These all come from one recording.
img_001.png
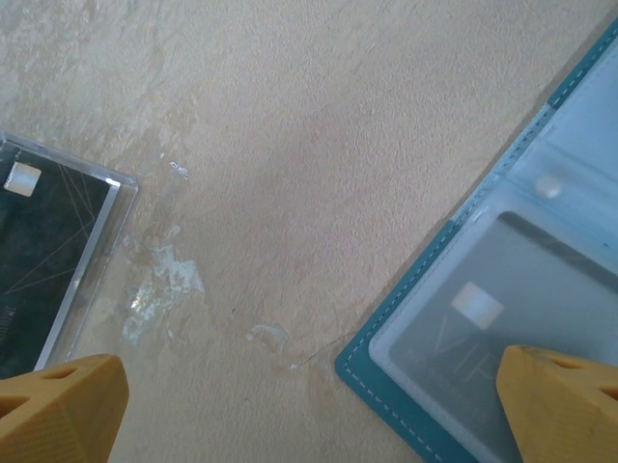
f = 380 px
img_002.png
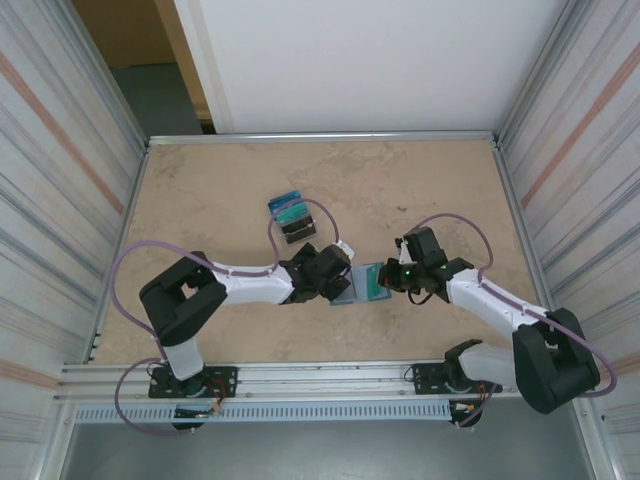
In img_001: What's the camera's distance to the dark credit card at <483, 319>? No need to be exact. ~10 centimetres.
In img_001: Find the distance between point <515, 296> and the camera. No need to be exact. ~10 centimetres.
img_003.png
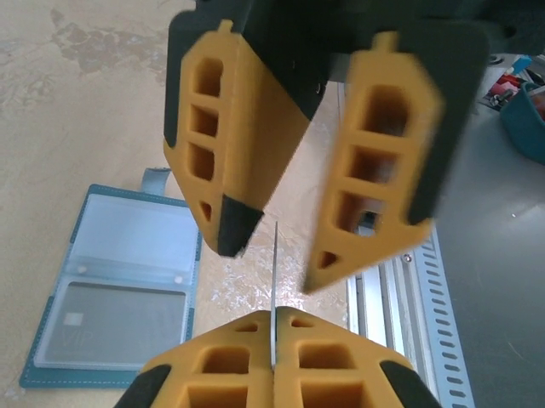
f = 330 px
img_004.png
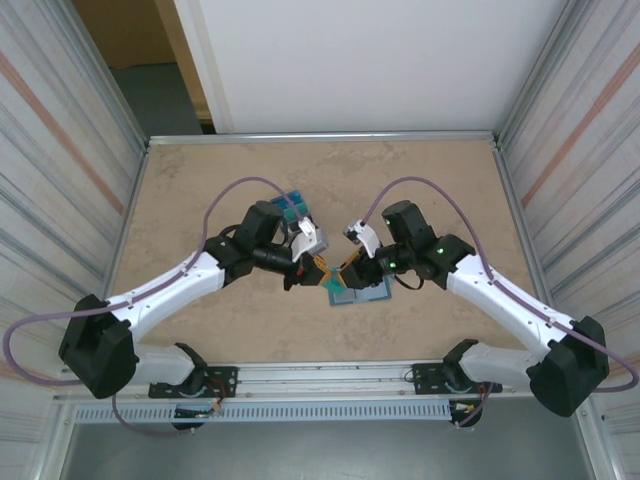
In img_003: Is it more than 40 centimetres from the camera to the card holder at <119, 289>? No.
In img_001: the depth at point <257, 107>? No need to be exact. ~15 centimetres.
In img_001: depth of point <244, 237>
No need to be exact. ~14 centimetres.
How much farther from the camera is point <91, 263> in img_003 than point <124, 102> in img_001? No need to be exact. 8 centimetres.
